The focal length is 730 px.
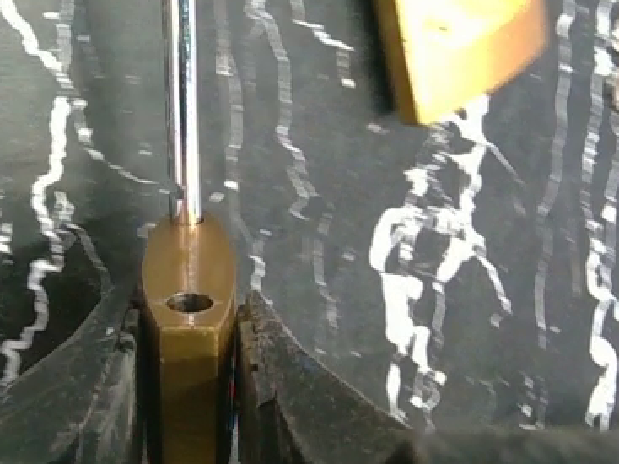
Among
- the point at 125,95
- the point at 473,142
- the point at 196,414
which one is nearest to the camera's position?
the point at 196,414

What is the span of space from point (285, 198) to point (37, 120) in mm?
75

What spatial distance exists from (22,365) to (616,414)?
332 millimetres

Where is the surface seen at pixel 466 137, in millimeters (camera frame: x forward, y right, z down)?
(253, 51, -32)

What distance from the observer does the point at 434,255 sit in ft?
0.835

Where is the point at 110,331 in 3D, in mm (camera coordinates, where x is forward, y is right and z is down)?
(111, -31, 16)

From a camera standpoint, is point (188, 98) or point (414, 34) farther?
point (414, 34)

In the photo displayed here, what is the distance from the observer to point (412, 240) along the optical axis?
0.243 m

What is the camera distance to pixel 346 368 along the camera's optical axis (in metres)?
0.234

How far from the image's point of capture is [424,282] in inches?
9.98

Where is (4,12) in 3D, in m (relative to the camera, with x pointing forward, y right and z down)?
(0.135, -0.060, -0.043)

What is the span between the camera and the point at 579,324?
0.345m

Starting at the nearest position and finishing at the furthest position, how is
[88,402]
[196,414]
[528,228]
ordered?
[88,402]
[196,414]
[528,228]

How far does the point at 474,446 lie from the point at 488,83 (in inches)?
7.88

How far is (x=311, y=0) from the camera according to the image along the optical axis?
0.191 meters

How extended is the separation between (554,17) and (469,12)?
0.250 ft

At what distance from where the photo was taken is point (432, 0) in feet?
0.666

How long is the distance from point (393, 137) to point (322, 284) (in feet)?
0.162

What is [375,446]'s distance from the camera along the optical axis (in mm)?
74

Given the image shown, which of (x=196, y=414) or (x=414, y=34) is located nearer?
(x=196, y=414)

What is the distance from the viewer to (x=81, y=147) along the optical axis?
15.3 centimetres

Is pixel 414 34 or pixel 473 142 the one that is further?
pixel 473 142
